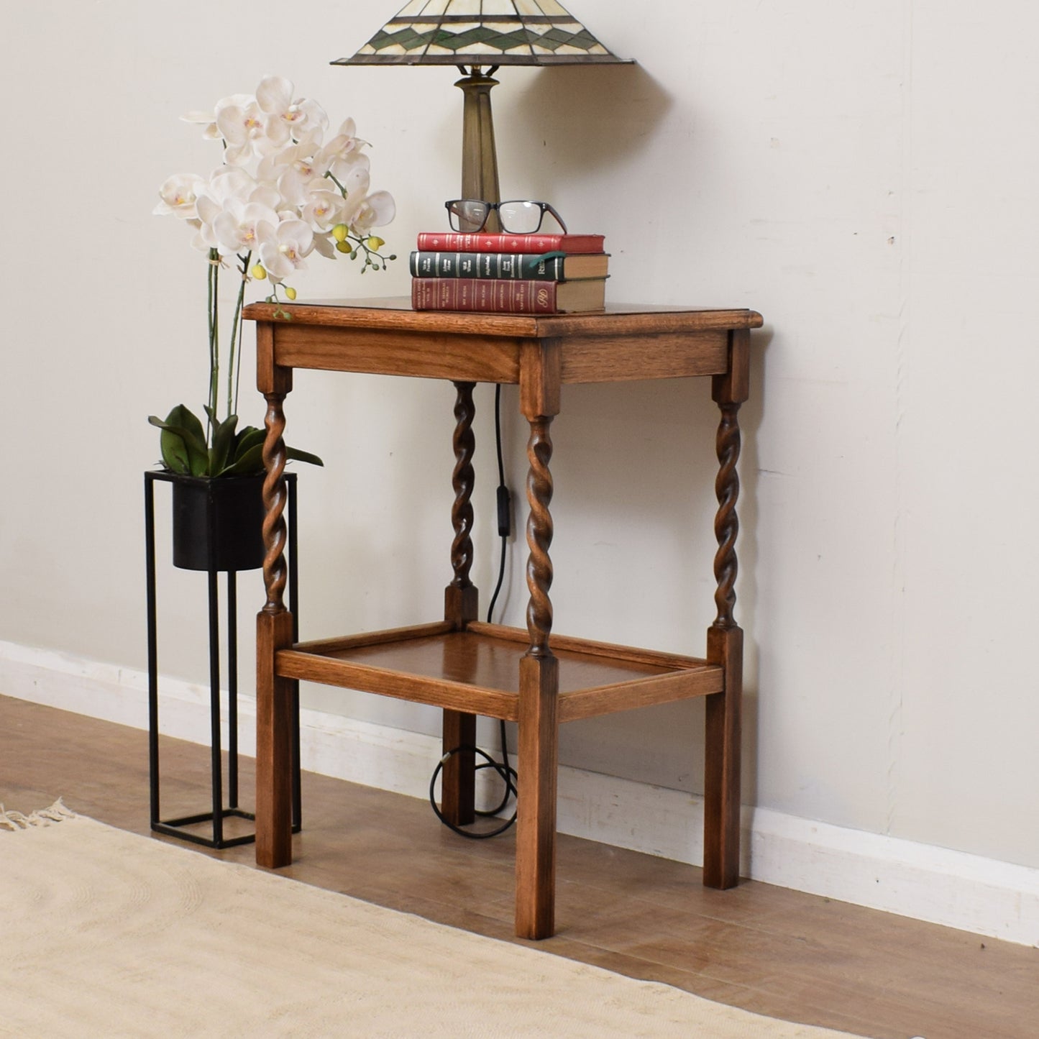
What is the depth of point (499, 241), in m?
4.273
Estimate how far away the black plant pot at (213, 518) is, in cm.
462.2
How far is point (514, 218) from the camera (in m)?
4.346
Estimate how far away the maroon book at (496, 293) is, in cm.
426.9
